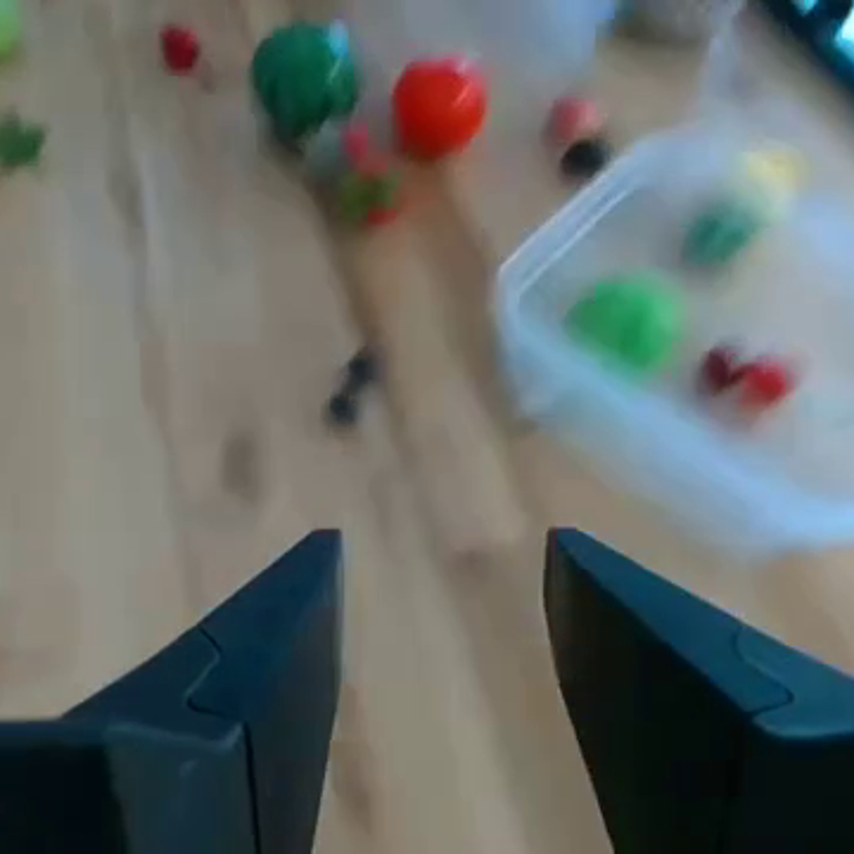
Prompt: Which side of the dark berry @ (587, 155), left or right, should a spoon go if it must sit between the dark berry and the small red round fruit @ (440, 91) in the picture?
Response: left

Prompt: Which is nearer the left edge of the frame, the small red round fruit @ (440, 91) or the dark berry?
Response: the small red round fruit

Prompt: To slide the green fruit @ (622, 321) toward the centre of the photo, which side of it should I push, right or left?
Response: right

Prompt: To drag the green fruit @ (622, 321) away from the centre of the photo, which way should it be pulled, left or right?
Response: right

